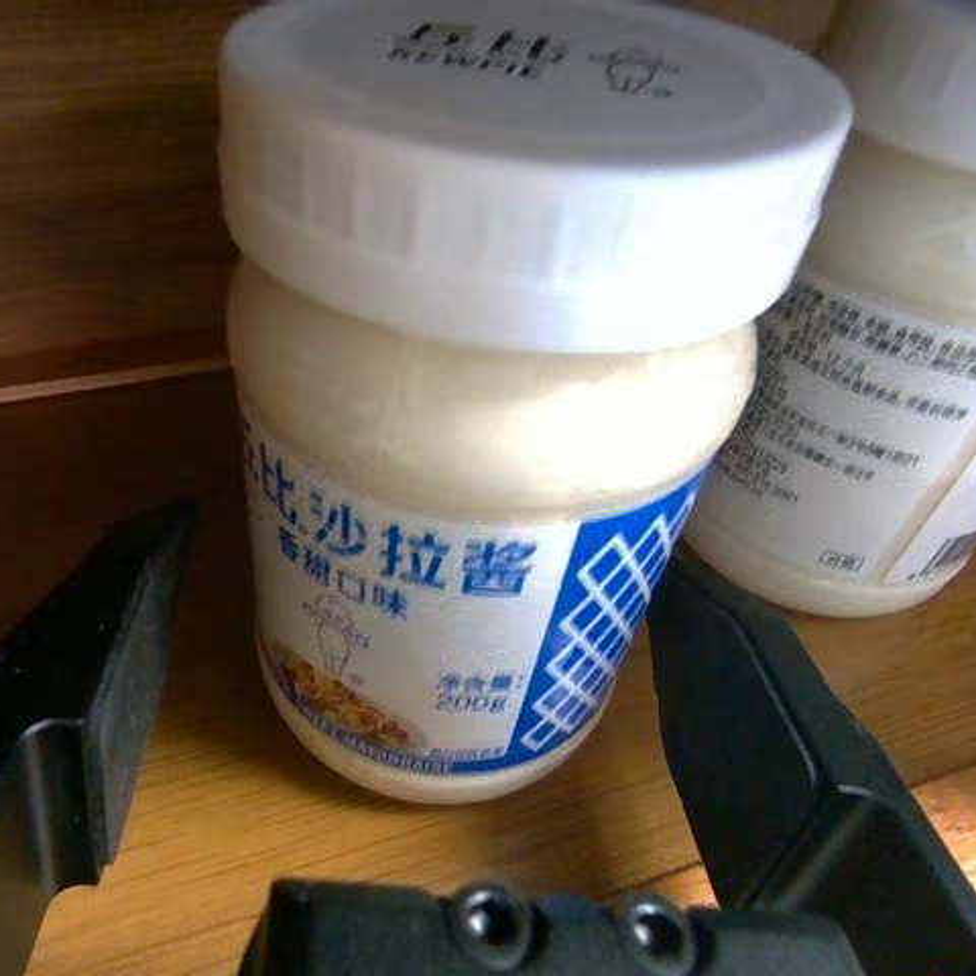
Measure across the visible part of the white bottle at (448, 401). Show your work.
Physical size ≈ 5.1 cm
Edges: (240, 401), (743, 401)
Apparent size = 743 − 240 = 503 px
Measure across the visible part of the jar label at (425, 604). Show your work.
Physical size ≈ 4.6 cm
Edges: (257, 583), (633, 631)
Apparent size = √((633 − 257)² + (631 − 583)²) = 379 px
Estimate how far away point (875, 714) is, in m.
0.132
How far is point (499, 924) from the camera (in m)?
0.060
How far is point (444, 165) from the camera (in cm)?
5.7
